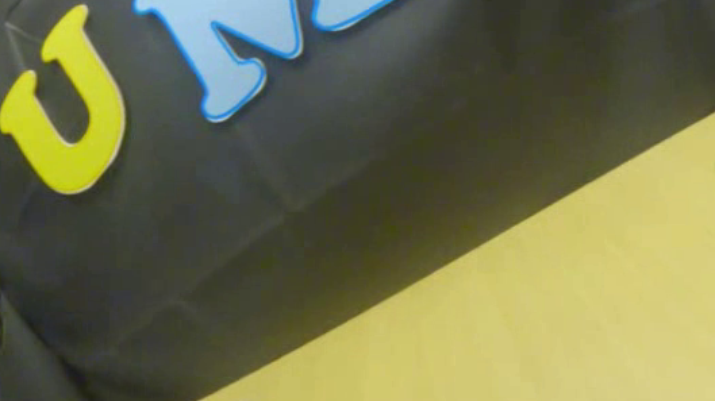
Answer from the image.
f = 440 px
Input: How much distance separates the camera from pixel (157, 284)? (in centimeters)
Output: Somewhere near 65.1 cm.
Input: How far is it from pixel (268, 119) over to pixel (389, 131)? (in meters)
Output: About 0.159 m apart.
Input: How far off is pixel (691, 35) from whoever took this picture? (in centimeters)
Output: Around 43.9 cm.
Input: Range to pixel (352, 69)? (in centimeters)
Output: It's about 51.5 cm away.
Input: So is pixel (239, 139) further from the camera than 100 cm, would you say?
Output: nope
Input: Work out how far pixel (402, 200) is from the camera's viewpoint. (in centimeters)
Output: About 56.9 cm from the camera.
